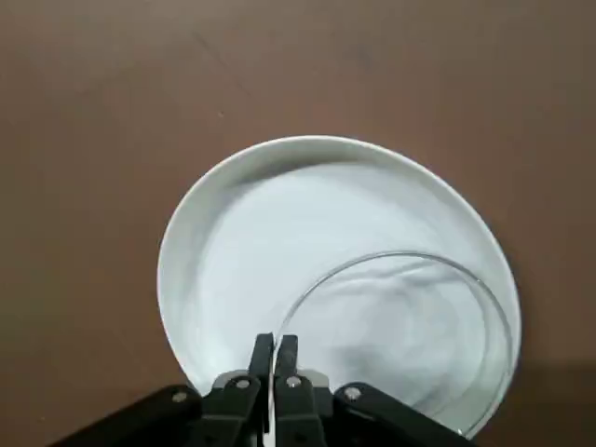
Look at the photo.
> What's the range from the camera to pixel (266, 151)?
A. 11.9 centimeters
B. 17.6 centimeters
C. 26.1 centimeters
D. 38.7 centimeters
B
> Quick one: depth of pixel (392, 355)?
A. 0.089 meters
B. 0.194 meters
B
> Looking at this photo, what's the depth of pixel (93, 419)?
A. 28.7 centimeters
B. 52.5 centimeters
A
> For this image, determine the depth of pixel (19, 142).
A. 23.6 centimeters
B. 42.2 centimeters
A
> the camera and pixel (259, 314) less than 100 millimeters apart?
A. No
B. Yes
A
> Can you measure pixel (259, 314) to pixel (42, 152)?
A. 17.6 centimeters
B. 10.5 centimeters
A
